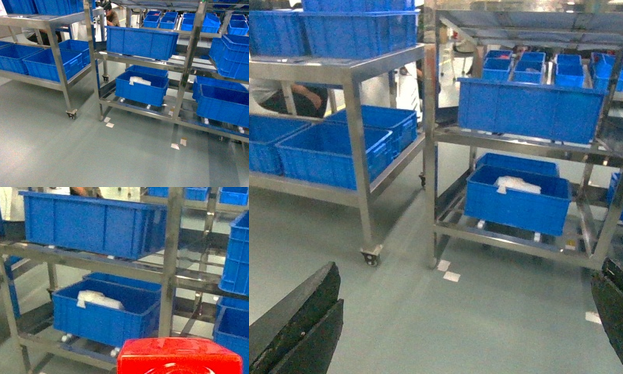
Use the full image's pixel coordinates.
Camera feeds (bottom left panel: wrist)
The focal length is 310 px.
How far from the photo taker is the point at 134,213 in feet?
3.26

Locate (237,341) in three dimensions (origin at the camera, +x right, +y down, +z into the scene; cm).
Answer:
(39.9, 21.6, 107.5)

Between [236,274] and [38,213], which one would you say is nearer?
[236,274]

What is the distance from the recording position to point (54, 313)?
4.526 feet

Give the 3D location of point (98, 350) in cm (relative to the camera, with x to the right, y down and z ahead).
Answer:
(-11.2, 30.5, 133.6)

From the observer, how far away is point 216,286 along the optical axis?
2.897 feet

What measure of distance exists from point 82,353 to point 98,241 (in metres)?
0.47

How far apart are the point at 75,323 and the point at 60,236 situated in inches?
15.80

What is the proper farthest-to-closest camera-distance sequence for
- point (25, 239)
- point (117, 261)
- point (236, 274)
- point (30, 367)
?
point (30, 367) → point (25, 239) → point (117, 261) → point (236, 274)

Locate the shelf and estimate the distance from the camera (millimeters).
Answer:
[170,247], 898 millimeters

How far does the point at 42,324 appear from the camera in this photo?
1.50m

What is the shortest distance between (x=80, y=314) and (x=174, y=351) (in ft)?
4.13

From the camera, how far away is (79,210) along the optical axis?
1.06m

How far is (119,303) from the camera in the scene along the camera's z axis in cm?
127.4

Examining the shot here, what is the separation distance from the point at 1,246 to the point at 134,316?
1.796 feet

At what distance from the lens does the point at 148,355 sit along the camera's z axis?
75 mm

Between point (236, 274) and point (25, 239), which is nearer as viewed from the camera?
point (236, 274)

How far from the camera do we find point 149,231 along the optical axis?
41.88 inches
